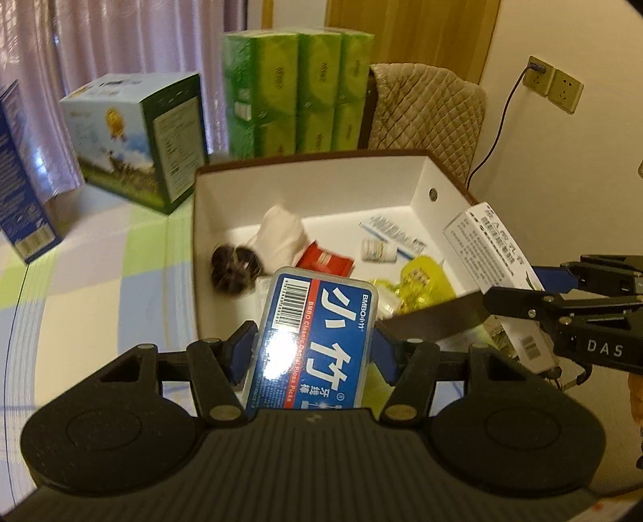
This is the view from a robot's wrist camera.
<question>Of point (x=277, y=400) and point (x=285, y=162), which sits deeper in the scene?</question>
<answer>point (x=285, y=162)</answer>
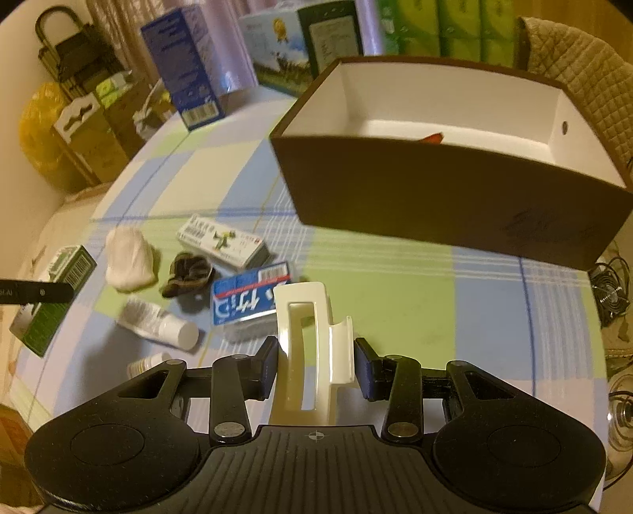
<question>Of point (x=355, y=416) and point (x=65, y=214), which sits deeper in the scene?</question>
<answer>point (x=65, y=214)</answer>
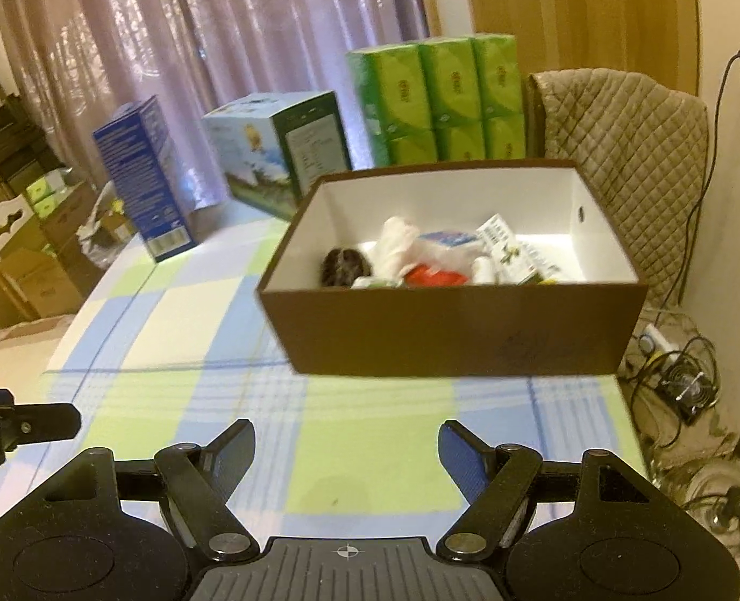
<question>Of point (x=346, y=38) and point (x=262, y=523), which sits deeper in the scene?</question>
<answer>point (x=346, y=38)</answer>
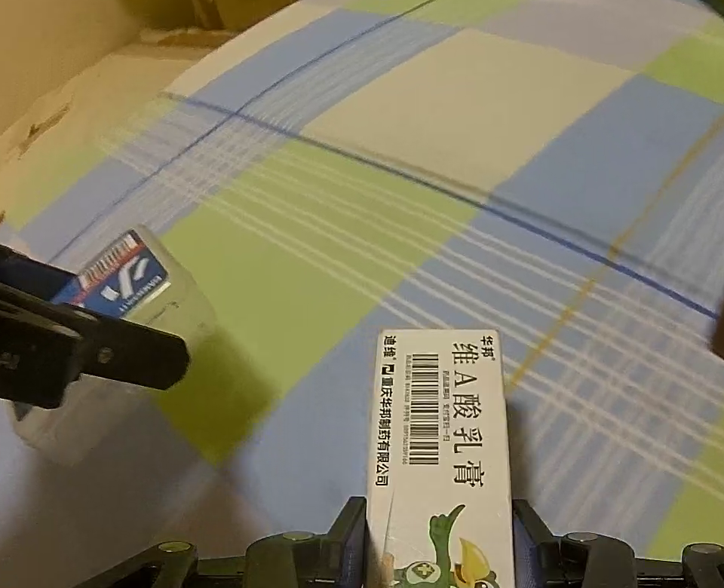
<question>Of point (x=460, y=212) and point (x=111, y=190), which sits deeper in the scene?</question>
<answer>point (x=111, y=190)</answer>
